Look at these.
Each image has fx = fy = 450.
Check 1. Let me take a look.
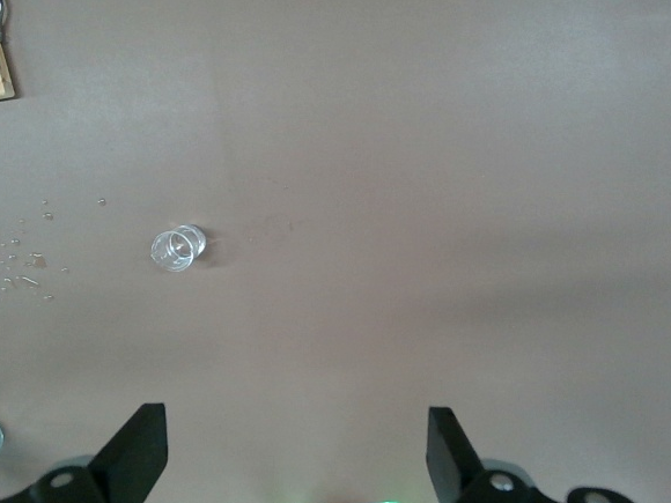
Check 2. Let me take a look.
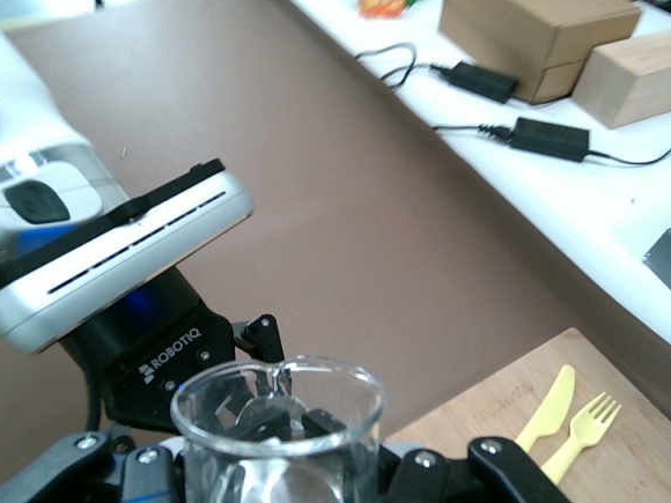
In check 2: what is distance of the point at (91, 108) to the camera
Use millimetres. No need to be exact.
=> 730
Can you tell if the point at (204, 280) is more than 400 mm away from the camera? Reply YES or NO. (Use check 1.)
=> YES.
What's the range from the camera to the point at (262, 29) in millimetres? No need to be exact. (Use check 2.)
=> 902
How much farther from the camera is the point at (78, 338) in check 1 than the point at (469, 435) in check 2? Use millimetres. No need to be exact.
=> 214
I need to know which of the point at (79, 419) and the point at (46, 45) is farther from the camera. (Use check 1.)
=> point at (79, 419)
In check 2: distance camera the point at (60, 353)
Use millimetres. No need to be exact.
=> 461
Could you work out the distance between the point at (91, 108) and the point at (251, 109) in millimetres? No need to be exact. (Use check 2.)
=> 265
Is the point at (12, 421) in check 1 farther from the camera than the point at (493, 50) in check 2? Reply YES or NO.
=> NO.
